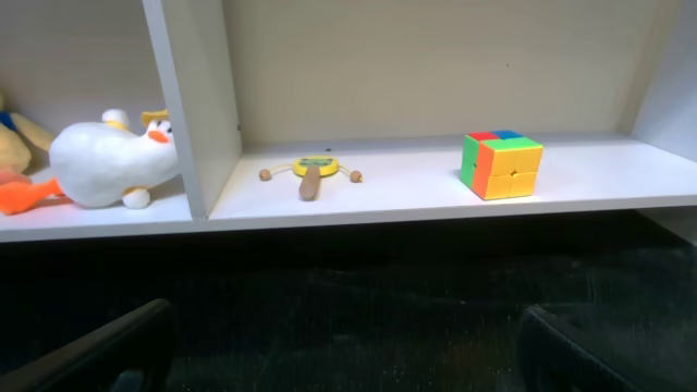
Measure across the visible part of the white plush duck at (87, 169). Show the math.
Real size: about 7.4 cm
Opposite edges: (86, 123), (89, 206)
Apparent size = sqrt((89 - 86)^2 + (206 - 123)^2) = 83 px
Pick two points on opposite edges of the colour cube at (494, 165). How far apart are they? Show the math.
Real size: about 6.8 cm
Opposite edges: (462, 165), (539, 165)
Apparent size = 539 - 462 = 77 px
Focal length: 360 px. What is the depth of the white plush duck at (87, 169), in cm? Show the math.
Depth = focal length * real size / apparent size = 360 * 7.4 / 83 = 32.1 cm
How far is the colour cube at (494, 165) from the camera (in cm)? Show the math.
Depth = focal length * real size / apparent size = 360 * 6.8 / 77 = 31.8 cm
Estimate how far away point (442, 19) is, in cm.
43.3
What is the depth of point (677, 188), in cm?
34.3
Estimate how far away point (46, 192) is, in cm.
33.2
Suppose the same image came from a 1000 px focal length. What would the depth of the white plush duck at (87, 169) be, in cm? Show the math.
Depth = focal length * real size / apparent size = 1000 * 7.4 / 83 = 89.2 cm
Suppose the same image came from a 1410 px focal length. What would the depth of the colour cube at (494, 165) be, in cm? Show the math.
Depth = focal length * real size / apparent size = 1410 * 6.8 / 77 = 124.5 cm
